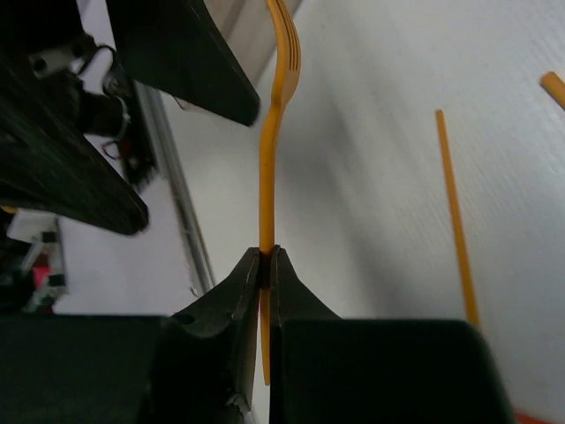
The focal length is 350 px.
From the camera's point of view, how much farther is the spot at [212, 261] than the spot at [418, 259]? Round it.
Answer:
16 centimetres.
Give me the range from the camera to the spot at [530, 273]. Round it.
Answer:
20 centimetres.
Which is at a greater distance from the camera, the spot at [248, 219] or the spot at [305, 256]?
Answer:
The spot at [248, 219].
How far is the spot at [339, 97] from where the picture was taken? Round it.
Answer:
28 centimetres.
At what distance from the camera does the spot at [173, 309] appear? Round it.
Answer:
46 centimetres.
Length of the straight line joining the spot at [305, 256] and the spot at [212, 261]? Round it.
Answer:
14 centimetres.
Based on this photo, what's the distance between the spot at [173, 309] and the spot at [418, 259]? Round it.
Answer:
34 centimetres.
